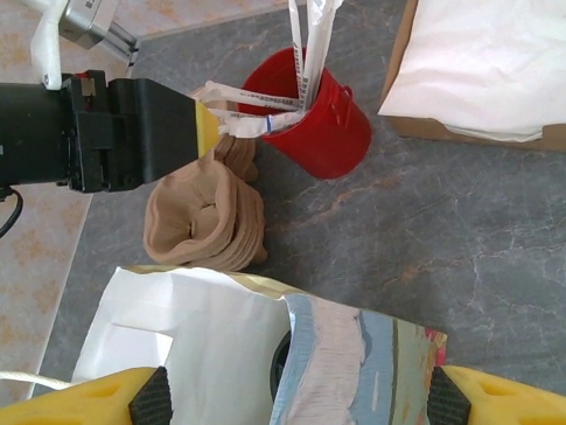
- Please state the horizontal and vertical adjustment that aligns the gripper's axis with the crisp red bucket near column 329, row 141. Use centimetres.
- right by 3.2 centimetres, down by 5.9 centimetres
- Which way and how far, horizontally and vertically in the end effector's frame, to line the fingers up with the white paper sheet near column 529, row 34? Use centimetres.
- right by 20.4 centimetres, up by 4.1 centimetres
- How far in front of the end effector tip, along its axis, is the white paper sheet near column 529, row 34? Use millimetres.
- 358 millimetres
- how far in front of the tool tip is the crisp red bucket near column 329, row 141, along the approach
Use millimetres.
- 363 millimetres
